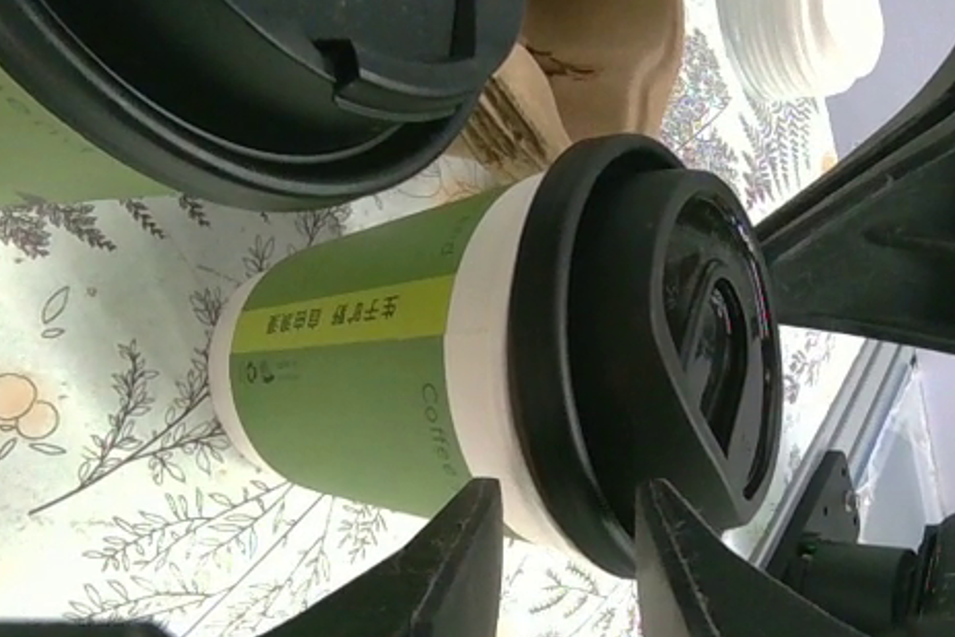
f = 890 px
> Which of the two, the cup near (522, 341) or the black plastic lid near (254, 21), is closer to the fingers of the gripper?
cup
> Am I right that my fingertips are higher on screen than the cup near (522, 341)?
no
